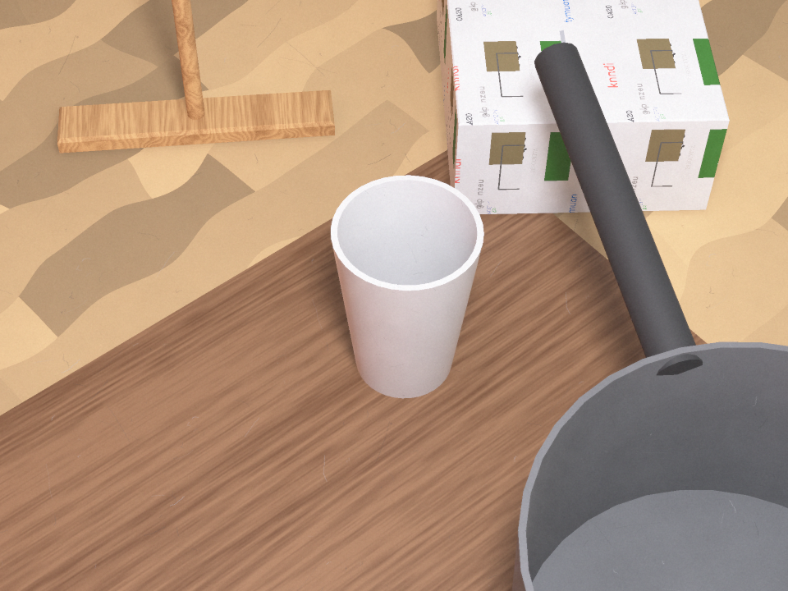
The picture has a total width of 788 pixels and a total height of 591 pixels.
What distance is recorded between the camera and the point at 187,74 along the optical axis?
0.818 metres

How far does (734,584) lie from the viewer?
66.9 centimetres

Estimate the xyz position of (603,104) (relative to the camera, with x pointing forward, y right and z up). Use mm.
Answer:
(770, 111, 101)

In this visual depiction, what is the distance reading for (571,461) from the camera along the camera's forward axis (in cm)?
62.7

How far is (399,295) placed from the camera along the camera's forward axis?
65.6 cm

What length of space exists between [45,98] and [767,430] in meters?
0.471

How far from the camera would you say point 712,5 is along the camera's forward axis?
933 mm

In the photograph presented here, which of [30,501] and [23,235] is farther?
[23,235]

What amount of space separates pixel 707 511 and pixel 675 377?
9.9 centimetres

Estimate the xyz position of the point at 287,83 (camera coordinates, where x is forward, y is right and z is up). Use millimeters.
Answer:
(883, -65, 129)

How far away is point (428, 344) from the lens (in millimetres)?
696

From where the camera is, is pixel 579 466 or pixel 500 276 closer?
pixel 579 466

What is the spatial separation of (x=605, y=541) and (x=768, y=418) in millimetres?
97

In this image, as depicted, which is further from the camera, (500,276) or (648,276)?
(500,276)

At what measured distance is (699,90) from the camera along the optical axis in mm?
778

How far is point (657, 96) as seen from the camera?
775mm

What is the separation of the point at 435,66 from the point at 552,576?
355 millimetres
